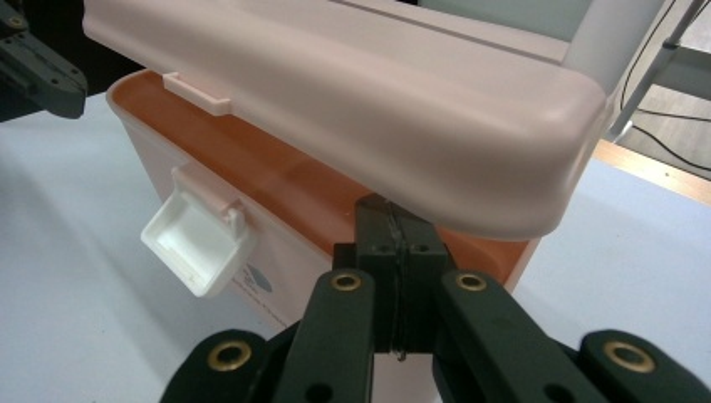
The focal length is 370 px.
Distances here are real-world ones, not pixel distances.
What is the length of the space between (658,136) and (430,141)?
1.967 m

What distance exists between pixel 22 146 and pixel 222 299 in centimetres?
28.8

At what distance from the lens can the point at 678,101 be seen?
175.3 centimetres

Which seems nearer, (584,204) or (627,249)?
(627,249)

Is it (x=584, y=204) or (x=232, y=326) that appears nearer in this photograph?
(x=232, y=326)

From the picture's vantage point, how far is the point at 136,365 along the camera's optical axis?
214mm

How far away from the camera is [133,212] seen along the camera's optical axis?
29.9cm

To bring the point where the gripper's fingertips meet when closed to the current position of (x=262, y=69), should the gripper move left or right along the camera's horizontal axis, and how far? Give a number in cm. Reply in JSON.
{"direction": "left", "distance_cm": 3.2}

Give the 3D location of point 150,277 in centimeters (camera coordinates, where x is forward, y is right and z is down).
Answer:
(25.5, -14.4, 5.4)

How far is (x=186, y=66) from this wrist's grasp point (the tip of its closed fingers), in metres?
0.081

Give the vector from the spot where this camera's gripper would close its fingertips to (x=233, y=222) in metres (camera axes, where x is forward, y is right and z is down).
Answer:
(0.012, -0.050, 0.001)

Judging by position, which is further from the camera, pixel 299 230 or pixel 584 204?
pixel 584 204

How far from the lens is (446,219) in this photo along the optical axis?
0.254 feet

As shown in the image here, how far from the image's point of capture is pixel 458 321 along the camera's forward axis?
0.204 ft

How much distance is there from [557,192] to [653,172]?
0.426 meters

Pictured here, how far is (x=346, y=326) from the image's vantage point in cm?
5.9

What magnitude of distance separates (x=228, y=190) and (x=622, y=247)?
1.002 ft

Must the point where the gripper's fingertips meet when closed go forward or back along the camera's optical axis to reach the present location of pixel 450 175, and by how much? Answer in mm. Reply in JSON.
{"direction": "back", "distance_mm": 39}

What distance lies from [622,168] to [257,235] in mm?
418

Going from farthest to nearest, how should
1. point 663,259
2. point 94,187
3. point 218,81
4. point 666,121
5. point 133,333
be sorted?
1. point 666,121
2. point 94,187
3. point 663,259
4. point 133,333
5. point 218,81

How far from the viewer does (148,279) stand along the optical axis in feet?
0.836

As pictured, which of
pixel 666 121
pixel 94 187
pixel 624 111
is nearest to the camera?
pixel 94 187

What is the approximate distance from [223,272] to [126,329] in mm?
148

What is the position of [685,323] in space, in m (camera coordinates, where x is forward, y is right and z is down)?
(0.242, 0.221, 0.082)

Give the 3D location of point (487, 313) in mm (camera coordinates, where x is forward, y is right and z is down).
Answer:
(61, 22, 19)

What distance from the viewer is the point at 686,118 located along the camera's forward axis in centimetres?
165.5

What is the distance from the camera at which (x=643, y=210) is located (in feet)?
1.045
